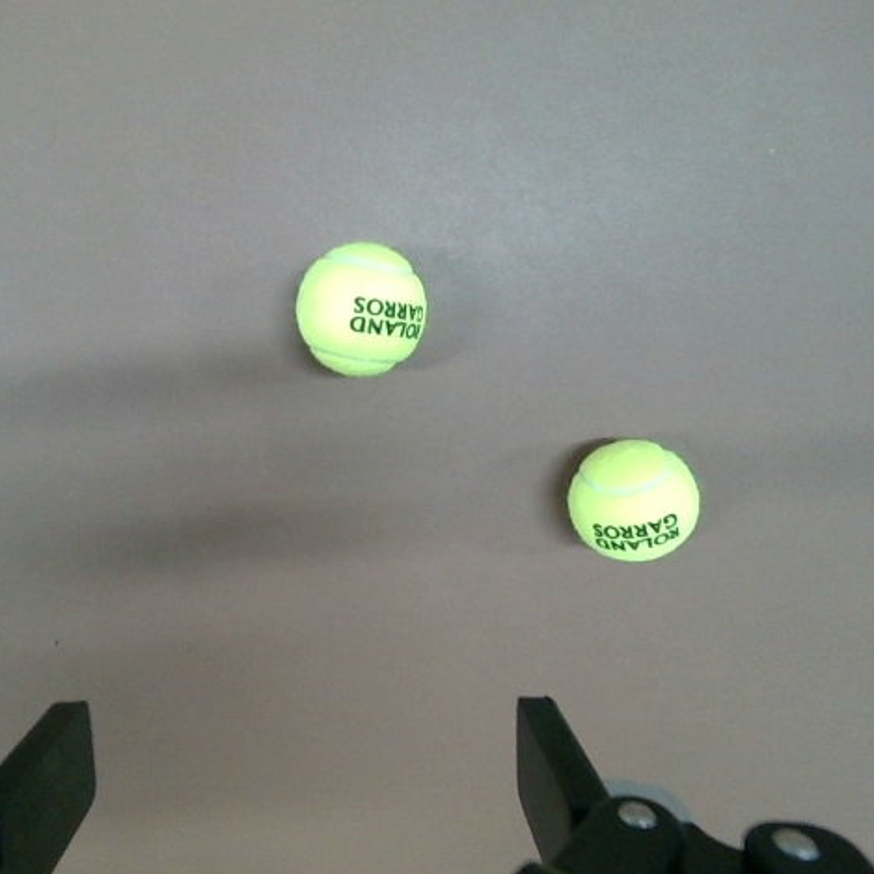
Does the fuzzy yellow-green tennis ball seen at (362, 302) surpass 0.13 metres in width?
No.
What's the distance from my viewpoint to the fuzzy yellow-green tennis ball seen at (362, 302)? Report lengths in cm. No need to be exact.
The camera is 35 centimetres from the fuzzy yellow-green tennis ball seen at (362, 302).
